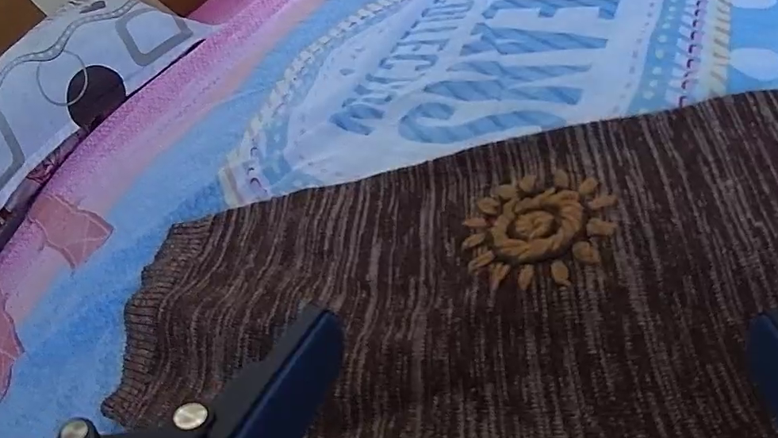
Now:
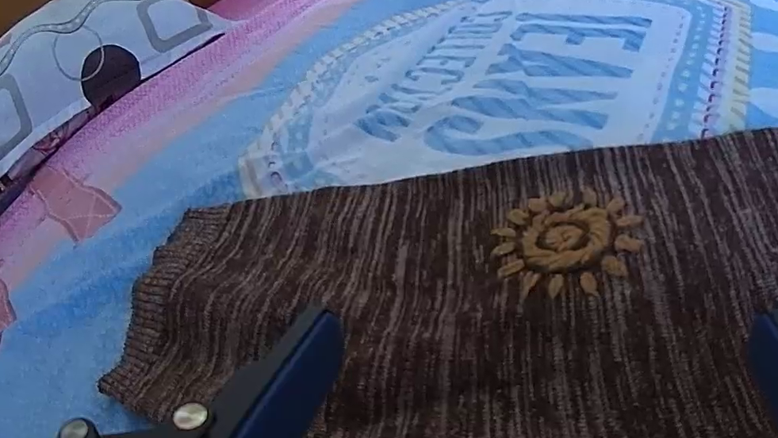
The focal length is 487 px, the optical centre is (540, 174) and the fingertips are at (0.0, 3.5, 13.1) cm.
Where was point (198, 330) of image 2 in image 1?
[187, 347]
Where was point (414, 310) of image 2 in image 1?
[388, 310]
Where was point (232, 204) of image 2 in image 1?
[214, 215]
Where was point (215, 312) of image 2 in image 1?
[200, 328]
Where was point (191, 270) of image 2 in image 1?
[177, 288]
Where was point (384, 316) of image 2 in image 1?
[359, 319]
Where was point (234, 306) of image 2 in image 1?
[217, 321]
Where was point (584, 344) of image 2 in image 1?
[557, 337]
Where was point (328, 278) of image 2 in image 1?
[305, 283]
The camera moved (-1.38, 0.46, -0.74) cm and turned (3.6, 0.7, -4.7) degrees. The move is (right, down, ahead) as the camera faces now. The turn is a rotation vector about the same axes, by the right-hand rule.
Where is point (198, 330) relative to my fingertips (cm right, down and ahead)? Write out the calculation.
Same point in image 1: (187, 347)
Lens distortion: too large to triangulate
Depth ~ 14.7 cm
Right of the camera ~ -13.2 cm
Down from the camera ~ 6.0 cm
Offset = (right, down, depth) - fingertips = (-13.2, 6.0, 14.7) - (0.0, 3.5, 13.1) = (-13.2, 2.5, 1.6) cm
Would the fingertips close on that exact spot? no
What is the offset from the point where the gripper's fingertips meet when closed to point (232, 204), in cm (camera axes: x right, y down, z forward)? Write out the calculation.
Same point in image 1: (214, 215)
Lens distortion: too large to triangulate
Depth ~ 21.6 cm
Right of the camera ~ -15.9 cm
Down from the camera ~ 1.5 cm
Offset = (right, down, depth) - fingertips = (-15.9, 1.5, 21.6) - (0.0, 3.5, 13.1) = (-15.9, -2.0, 8.5) cm
Would the fingertips close on that exact spot? no
